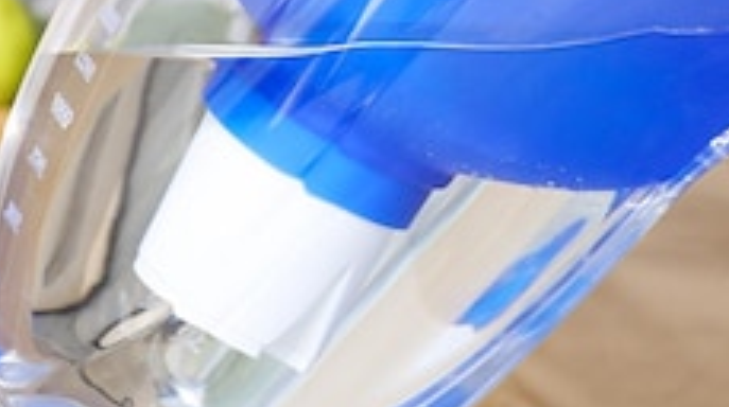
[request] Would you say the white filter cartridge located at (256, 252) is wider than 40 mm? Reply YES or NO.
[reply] YES
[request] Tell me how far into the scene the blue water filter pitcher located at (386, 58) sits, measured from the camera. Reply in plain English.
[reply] Depth: 928 mm.
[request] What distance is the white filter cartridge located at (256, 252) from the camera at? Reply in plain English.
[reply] I'd estimate 933 mm.
